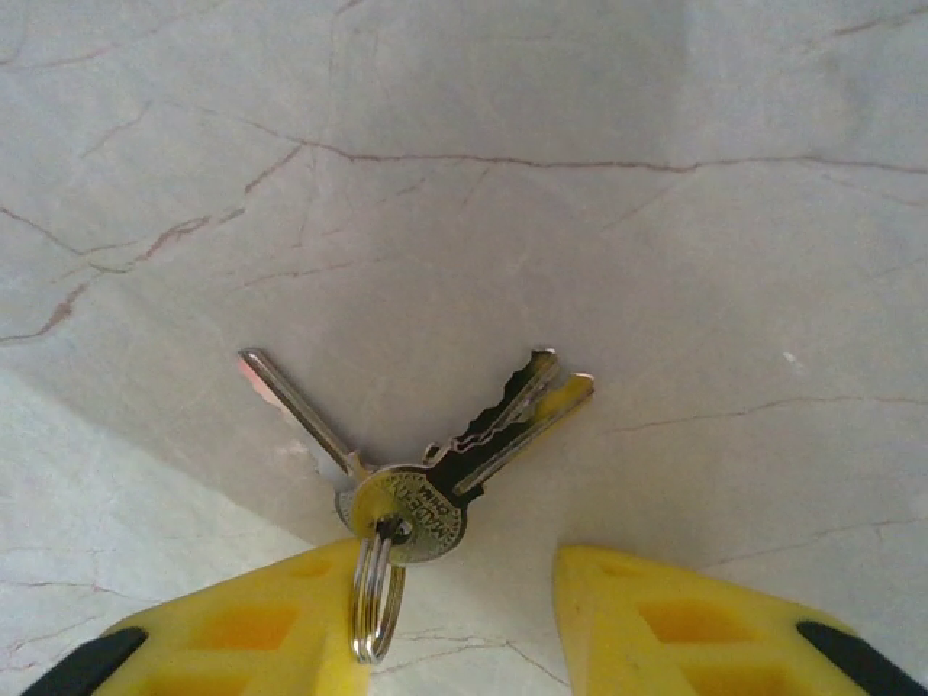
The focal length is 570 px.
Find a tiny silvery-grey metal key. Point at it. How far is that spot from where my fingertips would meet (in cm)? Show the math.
Where the fingertips would meet: at (466, 564), depth ≈ 9.3 cm
Tiny silvery-grey metal key: at (429, 496), depth ≈ 8.3 cm
Ahead = object depth − fingertip depth = 8.3 − 9.3 = -1.0 cm
Right of the fingertips ≈ -0.5 cm
Down from the fingertips ≈ -1.4 cm
Total distance = √(ahead² + right² + down²) = √((-1.0)² + (-0.5)² + (-1.4)²) = 1.8 cm
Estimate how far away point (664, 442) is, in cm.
8.0
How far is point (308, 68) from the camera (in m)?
0.065
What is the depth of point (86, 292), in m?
0.081
